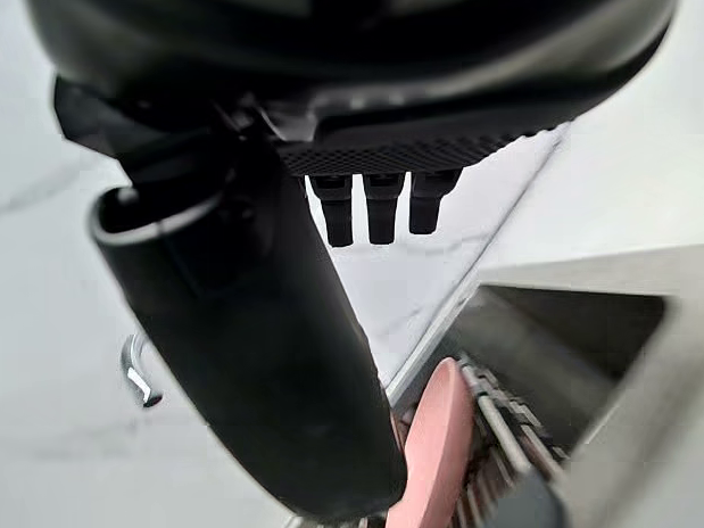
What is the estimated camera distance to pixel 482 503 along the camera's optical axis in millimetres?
243

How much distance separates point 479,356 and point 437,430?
0.12 meters

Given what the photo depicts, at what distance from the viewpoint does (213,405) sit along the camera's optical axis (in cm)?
6.5

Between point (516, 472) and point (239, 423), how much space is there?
0.723ft

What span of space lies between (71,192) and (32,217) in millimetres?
55

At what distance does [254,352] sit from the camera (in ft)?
0.20

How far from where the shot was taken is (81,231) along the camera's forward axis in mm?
454

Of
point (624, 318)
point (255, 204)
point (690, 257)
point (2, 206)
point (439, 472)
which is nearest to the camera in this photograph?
point (255, 204)

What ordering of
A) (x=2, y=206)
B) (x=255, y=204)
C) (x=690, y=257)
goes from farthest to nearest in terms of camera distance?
(x=2, y=206) > (x=690, y=257) > (x=255, y=204)

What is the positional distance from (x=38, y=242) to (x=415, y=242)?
0.53 m

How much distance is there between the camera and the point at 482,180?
577 millimetres

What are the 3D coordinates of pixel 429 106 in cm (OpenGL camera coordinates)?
(1.2, 2.4, -5.2)

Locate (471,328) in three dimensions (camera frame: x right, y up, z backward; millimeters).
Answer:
(151, -81, -428)

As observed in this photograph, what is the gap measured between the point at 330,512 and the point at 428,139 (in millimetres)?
87

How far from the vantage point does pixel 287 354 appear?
0.205 feet

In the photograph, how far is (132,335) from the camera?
0.46 m

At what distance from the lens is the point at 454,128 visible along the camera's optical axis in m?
0.06

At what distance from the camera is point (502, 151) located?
0.57 meters

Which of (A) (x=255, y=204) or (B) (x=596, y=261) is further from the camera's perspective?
(B) (x=596, y=261)

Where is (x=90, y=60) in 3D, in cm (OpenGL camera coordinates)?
(-3.5, 2.7, -4.6)

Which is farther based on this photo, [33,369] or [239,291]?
[33,369]

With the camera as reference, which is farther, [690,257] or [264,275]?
[690,257]
